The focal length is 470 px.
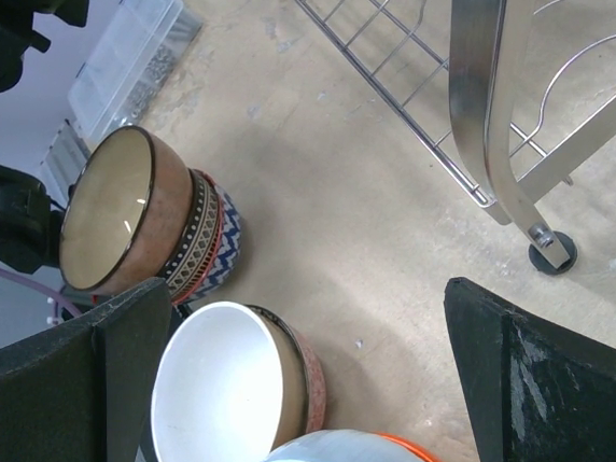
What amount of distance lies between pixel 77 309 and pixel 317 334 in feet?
1.106

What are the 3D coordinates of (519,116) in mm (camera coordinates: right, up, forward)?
(132, 71, 289)

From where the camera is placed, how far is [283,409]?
0.242 m

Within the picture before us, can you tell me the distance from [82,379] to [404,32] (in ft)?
1.150

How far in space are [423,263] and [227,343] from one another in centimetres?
14.3

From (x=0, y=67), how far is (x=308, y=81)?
23.2 cm

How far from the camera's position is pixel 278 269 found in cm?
38.0

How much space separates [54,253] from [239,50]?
285mm

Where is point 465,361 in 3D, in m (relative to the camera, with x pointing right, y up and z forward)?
(0.044, -0.036, 0.130)

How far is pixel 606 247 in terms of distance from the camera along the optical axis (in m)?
0.241

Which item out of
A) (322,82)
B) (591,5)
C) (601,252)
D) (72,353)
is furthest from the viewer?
(322,82)

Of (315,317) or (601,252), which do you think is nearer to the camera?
(601,252)

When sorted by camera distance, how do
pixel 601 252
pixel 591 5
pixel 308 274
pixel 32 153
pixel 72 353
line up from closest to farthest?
pixel 72 353, pixel 601 252, pixel 591 5, pixel 308 274, pixel 32 153

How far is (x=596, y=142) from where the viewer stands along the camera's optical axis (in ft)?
0.673

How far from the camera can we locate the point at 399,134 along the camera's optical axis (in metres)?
0.342

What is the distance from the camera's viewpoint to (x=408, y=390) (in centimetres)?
28.5

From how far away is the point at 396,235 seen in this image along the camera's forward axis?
1.049ft

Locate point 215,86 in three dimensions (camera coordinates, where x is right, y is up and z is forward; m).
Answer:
(-0.099, 0.156, 0.508)

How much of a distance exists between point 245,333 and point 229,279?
0.351 ft

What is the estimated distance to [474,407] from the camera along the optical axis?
12.3 centimetres

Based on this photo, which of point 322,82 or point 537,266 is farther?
point 322,82

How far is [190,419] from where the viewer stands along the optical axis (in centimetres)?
31.0
